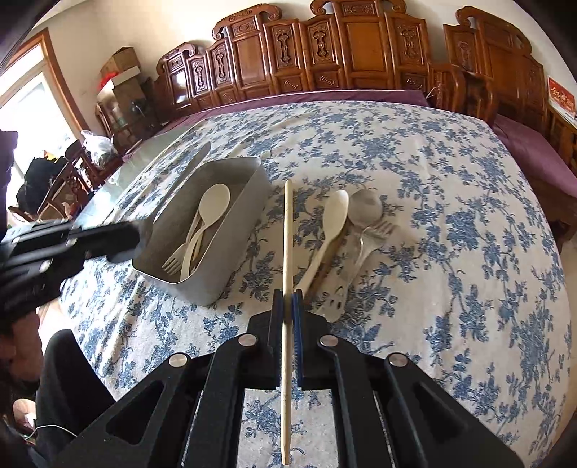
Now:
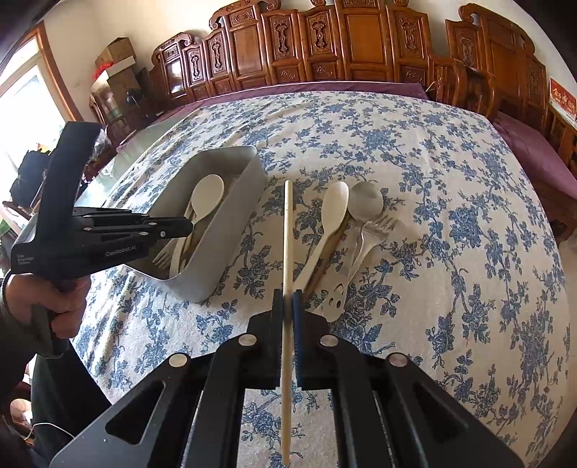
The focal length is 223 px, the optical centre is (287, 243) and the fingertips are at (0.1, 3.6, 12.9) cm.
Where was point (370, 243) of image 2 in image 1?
[369, 248]
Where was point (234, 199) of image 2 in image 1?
[239, 207]
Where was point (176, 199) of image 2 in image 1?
[184, 208]
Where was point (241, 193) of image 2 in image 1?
[246, 202]
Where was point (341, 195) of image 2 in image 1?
[342, 203]
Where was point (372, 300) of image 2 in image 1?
[371, 301]
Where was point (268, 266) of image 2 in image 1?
[273, 270]
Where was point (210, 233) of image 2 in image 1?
[217, 240]
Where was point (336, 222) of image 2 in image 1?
[337, 228]
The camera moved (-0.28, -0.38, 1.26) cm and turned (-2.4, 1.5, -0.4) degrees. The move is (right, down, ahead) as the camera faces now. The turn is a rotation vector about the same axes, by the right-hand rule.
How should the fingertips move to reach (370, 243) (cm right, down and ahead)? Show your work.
In image 1: (369, 248)
Lens distortion: small
Without the rotation = (369, 248) rotated by (2.4, -1.5, 0.4) degrees = (362, 239)
Disparity in x = 362 - 370 = -8 px, too small to triangulate
Depth by eye ~ 20.3 cm
Right of the camera ~ 8.1 cm
Down from the camera ~ 0.1 cm
From the fingertips = (right, down, depth) - fingertips = (8.1, 0.1, 20.3) - (0.1, 3.6, 12.9) = (8.0, -3.5, 7.4) cm
Between the fingers? no
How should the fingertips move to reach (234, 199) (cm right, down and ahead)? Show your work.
In image 1: (239, 207)
Lens distortion: small
Without the rotation = (239, 207) rotated by (2.4, -1.5, 0.4) degrees = (233, 197)
Disparity in y = 197 - 199 = -2 px, too small to triangulate
Depth by eye ~ 23.5 cm
Right of the camera ~ -5.7 cm
Down from the camera ~ -4.8 cm
From the fingertips = (right, down, depth) - fingertips = (-5.7, -4.8, 23.5) - (0.1, 3.6, 12.9) = (-5.8, -8.4, 10.6) cm
Between the fingers? no
